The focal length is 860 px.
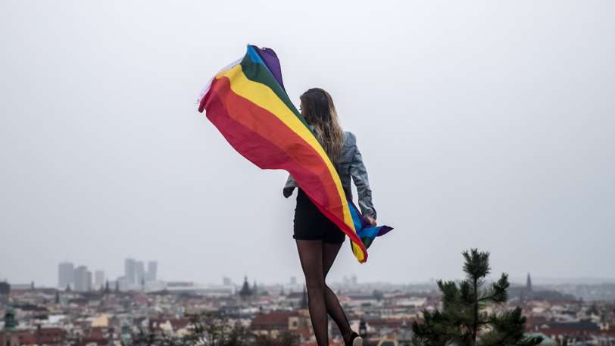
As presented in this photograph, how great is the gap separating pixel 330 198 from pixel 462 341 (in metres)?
7.36

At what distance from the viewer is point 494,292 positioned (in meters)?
11.6

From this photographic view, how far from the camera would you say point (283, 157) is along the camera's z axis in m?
5.21

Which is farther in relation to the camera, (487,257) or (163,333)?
(163,333)

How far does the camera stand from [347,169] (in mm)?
5095

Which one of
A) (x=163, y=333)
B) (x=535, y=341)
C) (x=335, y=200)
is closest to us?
(x=335, y=200)

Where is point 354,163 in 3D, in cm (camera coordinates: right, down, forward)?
(28, -6, 508)

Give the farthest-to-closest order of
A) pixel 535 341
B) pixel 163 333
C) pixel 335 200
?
pixel 163 333
pixel 535 341
pixel 335 200

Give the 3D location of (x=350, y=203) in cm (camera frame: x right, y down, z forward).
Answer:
(25, 18, 505)

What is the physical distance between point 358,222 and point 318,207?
0.32 metres

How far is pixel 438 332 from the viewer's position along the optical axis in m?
11.8

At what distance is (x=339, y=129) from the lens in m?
5.02

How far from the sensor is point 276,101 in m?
5.38

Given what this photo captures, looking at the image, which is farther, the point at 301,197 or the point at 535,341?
the point at 535,341

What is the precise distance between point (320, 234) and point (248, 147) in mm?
823

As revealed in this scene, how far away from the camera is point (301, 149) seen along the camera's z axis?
5.07 meters

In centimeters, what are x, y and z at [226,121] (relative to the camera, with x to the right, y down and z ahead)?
(-52, -33, 546)

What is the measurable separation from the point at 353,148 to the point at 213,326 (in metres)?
29.5

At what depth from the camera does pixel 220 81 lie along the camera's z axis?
5.43 metres

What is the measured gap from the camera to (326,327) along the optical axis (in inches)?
193

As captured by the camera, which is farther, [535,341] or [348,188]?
[535,341]

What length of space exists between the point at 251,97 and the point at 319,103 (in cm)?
61

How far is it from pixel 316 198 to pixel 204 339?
102ft
